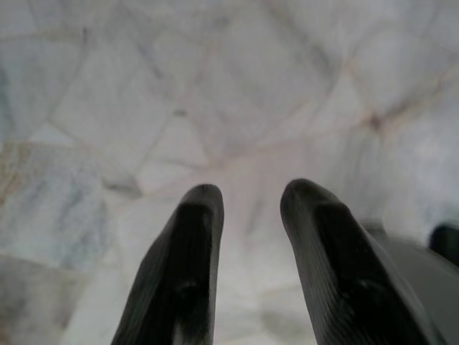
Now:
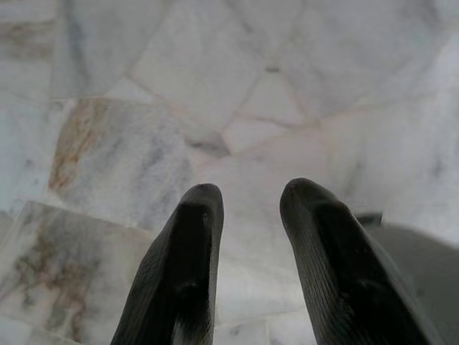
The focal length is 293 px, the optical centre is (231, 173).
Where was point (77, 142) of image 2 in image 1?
[3, 185]
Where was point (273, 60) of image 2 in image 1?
[180, 104]
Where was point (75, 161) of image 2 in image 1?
[1, 204]
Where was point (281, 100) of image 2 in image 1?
[187, 142]
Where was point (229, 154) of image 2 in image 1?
[141, 195]
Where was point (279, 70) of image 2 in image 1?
[186, 114]
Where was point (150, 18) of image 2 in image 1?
[71, 61]
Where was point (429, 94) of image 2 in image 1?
[320, 135]
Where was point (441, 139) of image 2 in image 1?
[331, 177]
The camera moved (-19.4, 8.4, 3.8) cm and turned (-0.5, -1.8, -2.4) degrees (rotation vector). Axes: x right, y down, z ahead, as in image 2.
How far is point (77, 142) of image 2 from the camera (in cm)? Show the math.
In image 1: (3, 185)
Lens distortion: small
With the camera's turn undone = (3, 185) rotated by (0.5, 1.8, 2.4) degrees = (17, 173)
Parallax in x = 17 − 77 = -60 px
Pixels from centre = 17 − 231 = -214 px
Depth = (focal length × move right − pixels from centre × move ahead) / parallax = (293 × (-19.4) − (-214) × 3.8) / (-60) = (-5684.2 − (-813.2)) / (-60) = -4871 / (-60) = 81.2 cm
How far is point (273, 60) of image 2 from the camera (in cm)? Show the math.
In image 1: (180, 104)
Lens distortion: small
With the camera's turn undone = (180, 104) rotated by (0.5, 1.8, 2.4) degrees = (192, 100)
Parallax in x = 192 − 273 = -81 px
Pixels from centre = 192 − 231 = -39 px
Depth = (focal length × move right − pixels from centre × move ahead) / parallax = (293 × (-19.4) − (-39) × 3.8) / (-81) = (-5684.2 − (-148.2)) / (-81) = -5536 / (-81) = 68.3 cm
